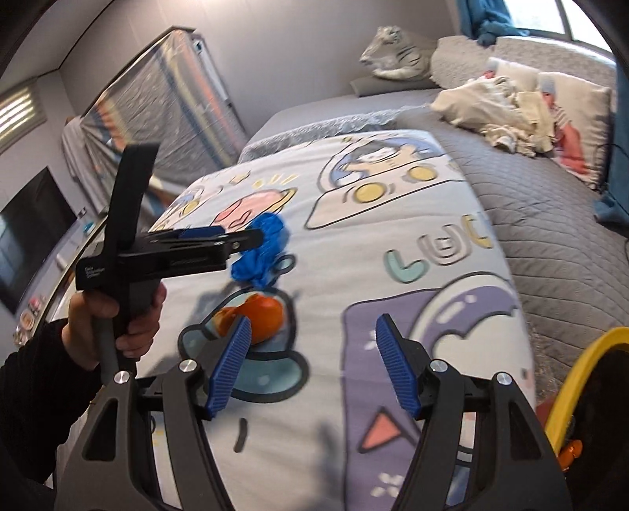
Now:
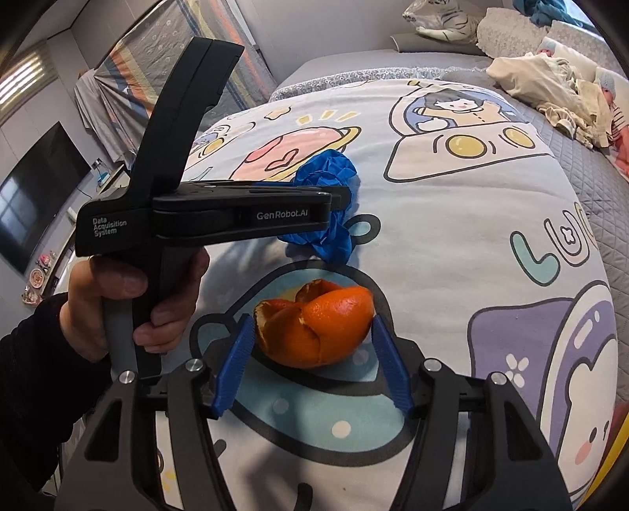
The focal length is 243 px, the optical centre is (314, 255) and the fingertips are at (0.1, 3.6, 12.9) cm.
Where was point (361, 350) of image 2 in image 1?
[277, 335]
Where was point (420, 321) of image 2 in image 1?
[312, 314]
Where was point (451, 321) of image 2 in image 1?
[332, 313]
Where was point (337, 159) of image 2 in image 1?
[269, 219]
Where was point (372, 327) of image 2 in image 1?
[284, 321]
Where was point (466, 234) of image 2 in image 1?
[352, 258]
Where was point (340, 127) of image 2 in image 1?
[283, 189]
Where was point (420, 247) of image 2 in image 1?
[319, 271]
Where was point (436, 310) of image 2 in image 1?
[323, 307]
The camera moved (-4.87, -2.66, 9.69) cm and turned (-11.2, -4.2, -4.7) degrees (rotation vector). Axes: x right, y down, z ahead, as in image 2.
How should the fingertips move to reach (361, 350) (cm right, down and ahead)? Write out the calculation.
Same point in image 1: (277, 335)
Lens distortion: too large to triangulate
Depth by eye ≈ 12.8 cm
Right of the camera ≈ 2.7 cm
Down from the camera ≈ 5.4 cm
Offset = (right, down, depth) - fingertips = (2.7, 5.4, 12.8) - (0.1, 3.6, 12.9) = (2.6, 1.8, -0.1) cm
Would the fingertips close on that exact spot? maybe
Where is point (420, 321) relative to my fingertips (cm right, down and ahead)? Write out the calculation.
Same point in image 1: (312, 314)
Lens distortion: too large to triangulate
Depth by eye ≈ 12.6 cm
Right of the camera ≈ 6.1 cm
Down from the camera ≈ 3.8 cm
Offset = (right, down, depth) - fingertips = (6.1, 3.8, 12.6) - (0.1, 3.6, 12.9) = (6.0, 0.2, -0.3) cm
Would the fingertips close on that exact spot? no
